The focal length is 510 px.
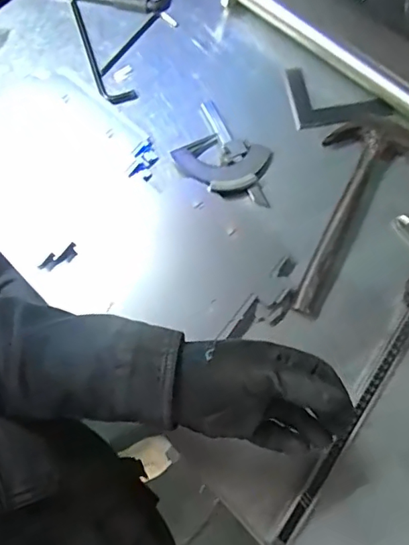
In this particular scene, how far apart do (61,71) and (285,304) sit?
402mm

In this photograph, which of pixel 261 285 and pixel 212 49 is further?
pixel 212 49

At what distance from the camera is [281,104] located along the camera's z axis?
65.1 cm

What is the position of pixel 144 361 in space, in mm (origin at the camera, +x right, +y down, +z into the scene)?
(-47, 68, 394)

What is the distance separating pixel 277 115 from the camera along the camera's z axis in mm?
647

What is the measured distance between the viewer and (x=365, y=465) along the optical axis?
58.3 cm

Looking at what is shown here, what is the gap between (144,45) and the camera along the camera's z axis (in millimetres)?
653

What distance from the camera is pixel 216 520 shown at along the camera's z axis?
4.827ft

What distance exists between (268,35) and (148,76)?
0.17 meters

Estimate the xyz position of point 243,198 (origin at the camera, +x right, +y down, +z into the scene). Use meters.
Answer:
(0.046, -0.090, 0.617)

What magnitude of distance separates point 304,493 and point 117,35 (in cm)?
58.8

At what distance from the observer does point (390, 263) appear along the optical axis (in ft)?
2.05

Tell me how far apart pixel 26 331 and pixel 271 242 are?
1.002ft

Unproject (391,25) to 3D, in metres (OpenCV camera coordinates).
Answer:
(0.216, -0.287, 0.602)

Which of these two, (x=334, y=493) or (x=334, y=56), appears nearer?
(x=334, y=493)

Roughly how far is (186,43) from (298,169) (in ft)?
0.74

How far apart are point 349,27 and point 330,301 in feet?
1.14

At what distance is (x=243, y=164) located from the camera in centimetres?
62.3

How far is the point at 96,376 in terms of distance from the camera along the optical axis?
0.40 meters

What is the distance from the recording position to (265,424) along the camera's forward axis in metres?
0.45

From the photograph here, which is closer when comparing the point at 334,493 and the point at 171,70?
the point at 334,493
